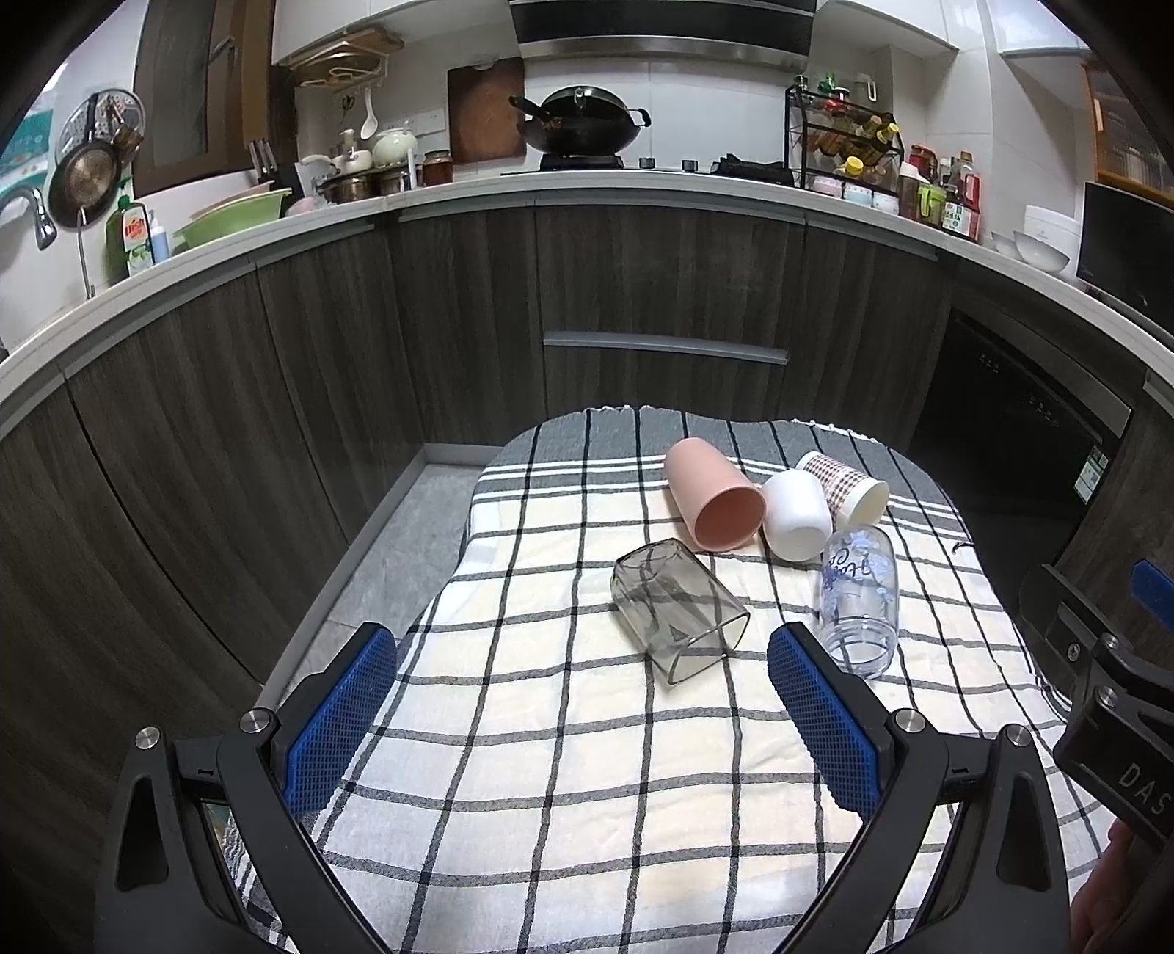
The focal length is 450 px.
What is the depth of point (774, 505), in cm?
38.9
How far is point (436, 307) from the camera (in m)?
1.041
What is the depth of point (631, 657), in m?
0.326
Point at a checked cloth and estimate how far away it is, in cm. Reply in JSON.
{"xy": [558, 763], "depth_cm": 26.0}
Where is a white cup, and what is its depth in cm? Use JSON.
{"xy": [797, 514], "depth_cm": 36.7}
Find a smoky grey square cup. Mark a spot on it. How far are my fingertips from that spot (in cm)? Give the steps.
Where the fingertips would meet: at (581, 615), depth ≈ 13.1 cm
Smoky grey square cup: at (680, 611), depth ≈ 29.7 cm
Forward = object depth - fingertip depth = 29.7 - 13.1 = 16.6 cm
Right of the fingertips ≈ 6.7 cm
Down from the fingertips ≈ 4.3 cm
Straight-line distance = √(forward² + right² + down²) = √(16.6² + 6.7² + 4.3²) = 18.4 cm
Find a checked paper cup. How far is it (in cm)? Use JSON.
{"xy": [844, 487], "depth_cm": 39.1}
